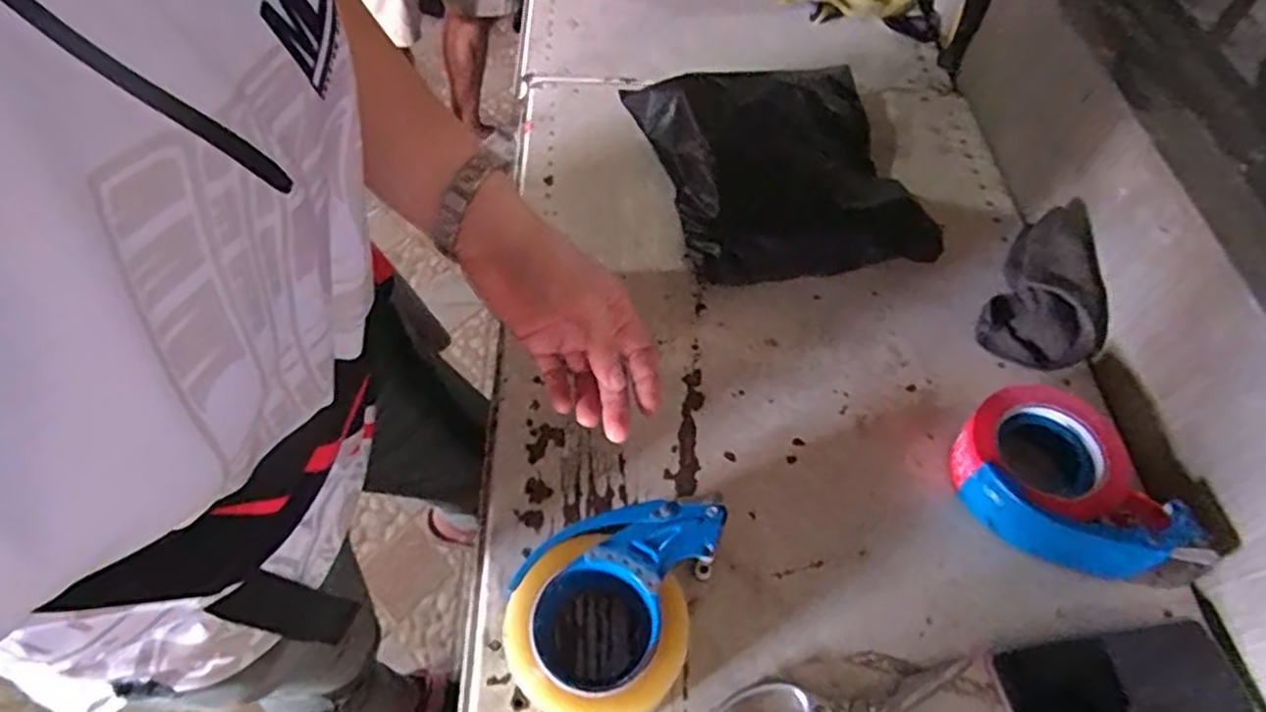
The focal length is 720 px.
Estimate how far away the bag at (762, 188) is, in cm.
72.3
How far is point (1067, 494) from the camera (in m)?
0.529
